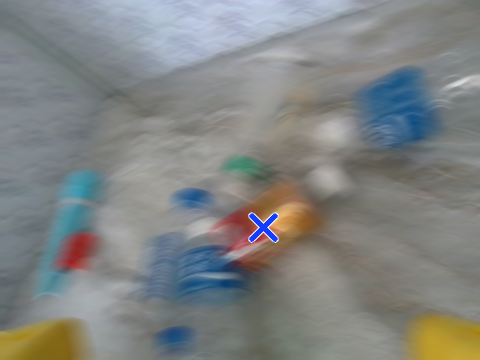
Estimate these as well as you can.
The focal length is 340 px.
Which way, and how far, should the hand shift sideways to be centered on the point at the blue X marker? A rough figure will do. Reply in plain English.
About 18 mm right, I think.
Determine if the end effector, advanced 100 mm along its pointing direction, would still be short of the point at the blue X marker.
yes
